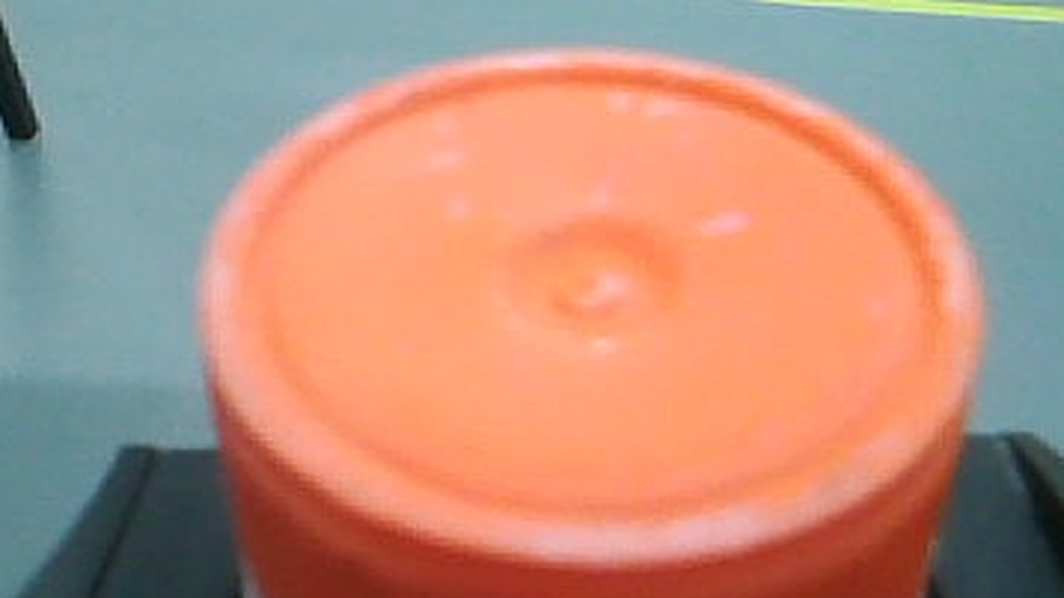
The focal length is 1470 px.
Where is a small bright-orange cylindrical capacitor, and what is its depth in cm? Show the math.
Location: (589, 340)
Opposite edges: (227, 476), (952, 476)
Apparent size = 952 - 227 = 725 px
True size ~ 3.9 cm
Distance = focal length * true size / apparent size = 1470 * 3.9 / 725 = 7.9 cm
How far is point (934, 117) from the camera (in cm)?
228.3
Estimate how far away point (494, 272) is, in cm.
8.5
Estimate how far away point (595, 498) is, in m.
0.073
